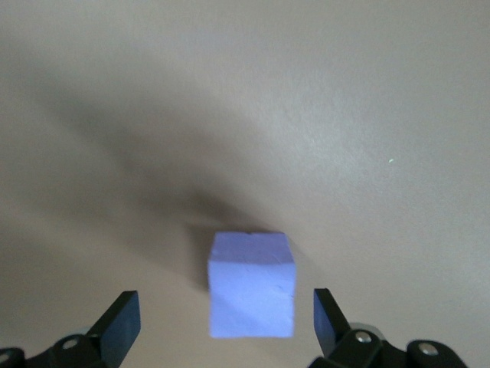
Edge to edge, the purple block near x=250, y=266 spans 2.3 inches.
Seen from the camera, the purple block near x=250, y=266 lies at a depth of 7.8 inches.
